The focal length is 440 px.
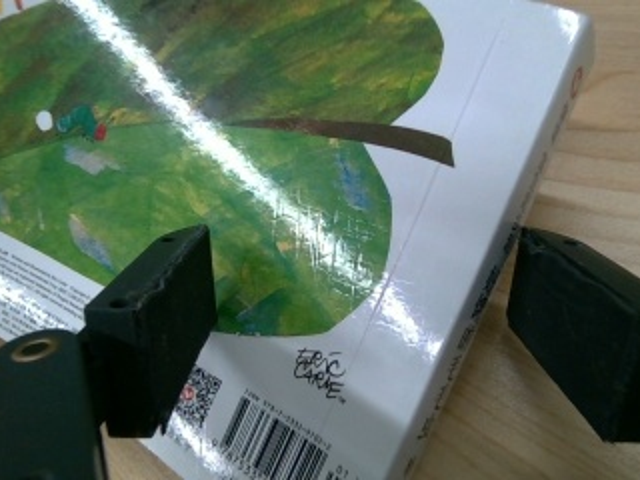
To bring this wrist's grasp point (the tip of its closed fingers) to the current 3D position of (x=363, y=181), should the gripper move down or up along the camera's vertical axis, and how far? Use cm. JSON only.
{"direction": "up", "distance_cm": 1.9}

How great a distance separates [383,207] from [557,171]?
71 mm

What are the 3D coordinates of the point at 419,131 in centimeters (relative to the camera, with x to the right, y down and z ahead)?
(2.0, -2.2, 8.8)

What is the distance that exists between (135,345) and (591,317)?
7.0 centimetres

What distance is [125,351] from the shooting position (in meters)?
0.06

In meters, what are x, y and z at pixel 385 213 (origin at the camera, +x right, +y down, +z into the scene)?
(0.013, -0.005, 0.086)

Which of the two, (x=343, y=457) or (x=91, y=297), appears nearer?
(x=343, y=457)

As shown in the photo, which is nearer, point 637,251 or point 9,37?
point 637,251

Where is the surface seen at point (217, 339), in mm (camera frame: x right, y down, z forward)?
(-21, 21, 91)

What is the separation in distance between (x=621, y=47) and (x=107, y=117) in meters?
0.16

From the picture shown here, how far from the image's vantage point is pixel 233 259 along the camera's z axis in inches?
3.68

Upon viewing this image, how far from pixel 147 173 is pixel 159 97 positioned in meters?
0.02

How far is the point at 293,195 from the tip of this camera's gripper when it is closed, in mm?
30

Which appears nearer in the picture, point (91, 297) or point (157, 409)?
point (157, 409)

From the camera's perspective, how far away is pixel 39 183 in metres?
0.11

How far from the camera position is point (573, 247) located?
79 mm

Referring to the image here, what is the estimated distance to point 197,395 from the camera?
9.0 centimetres

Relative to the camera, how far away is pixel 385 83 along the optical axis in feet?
0.30

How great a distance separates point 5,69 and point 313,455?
5.29 inches

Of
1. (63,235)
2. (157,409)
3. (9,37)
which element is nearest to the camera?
(157,409)

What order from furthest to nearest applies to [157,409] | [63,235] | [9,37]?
[9,37]
[63,235]
[157,409]

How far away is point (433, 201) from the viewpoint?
0.08 meters

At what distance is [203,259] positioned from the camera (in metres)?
0.08

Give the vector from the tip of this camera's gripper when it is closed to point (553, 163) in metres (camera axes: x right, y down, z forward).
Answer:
(0.059, -0.029, 0.016)

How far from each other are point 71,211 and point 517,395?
116 millimetres

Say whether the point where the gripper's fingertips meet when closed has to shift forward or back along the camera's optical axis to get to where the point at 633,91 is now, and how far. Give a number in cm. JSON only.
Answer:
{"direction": "forward", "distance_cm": 1.8}

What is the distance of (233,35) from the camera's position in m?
0.10
